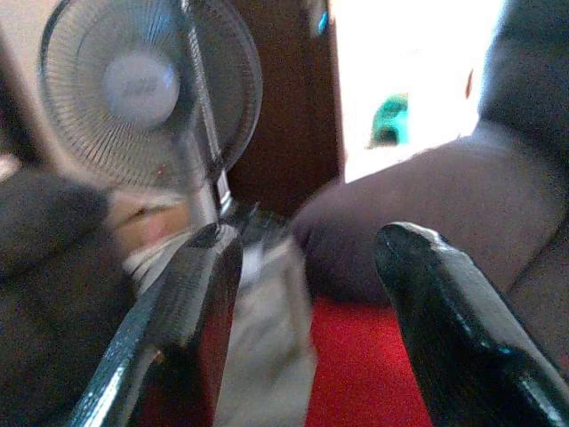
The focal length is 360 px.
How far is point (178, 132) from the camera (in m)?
0.596
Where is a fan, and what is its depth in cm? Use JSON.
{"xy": [151, 84], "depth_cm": 49.9}
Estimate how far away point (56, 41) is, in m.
0.553
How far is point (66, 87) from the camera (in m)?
0.569
